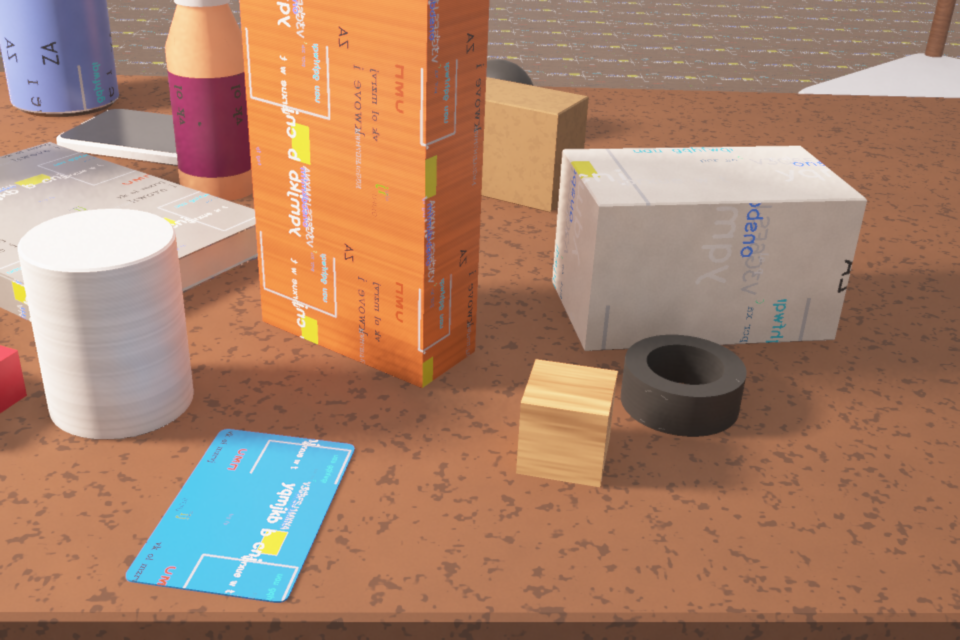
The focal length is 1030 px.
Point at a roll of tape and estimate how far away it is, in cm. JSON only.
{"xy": [678, 400], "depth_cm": 40.6}
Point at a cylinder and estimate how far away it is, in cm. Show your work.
Location: (108, 321)
Opposite edges: (92, 210), (124, 437)
Apparent size = sqrt((124 - 92)^2 + (437 - 210)^2) = 229 px
Actual size ≈ 8.9 cm
Distance = focal length * actual size / apparent size = 1030 * 8.9 / 229 = 40.0 cm
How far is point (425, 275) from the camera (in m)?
0.412
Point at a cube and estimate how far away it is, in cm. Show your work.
Location: (566, 422)
Opposite edges: (556, 479), (573, 365)
Apparent size = sqrt((573 - 556)^2 + (479 - 365)^2) = 115 px
Actual size ≈ 4.4 cm
Distance = focal length * actual size / apparent size = 1030 * 4.4 / 115 = 39.4 cm
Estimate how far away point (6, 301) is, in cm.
48.0
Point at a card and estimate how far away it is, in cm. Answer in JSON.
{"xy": [245, 517], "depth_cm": 35.9}
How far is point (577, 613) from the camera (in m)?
0.326
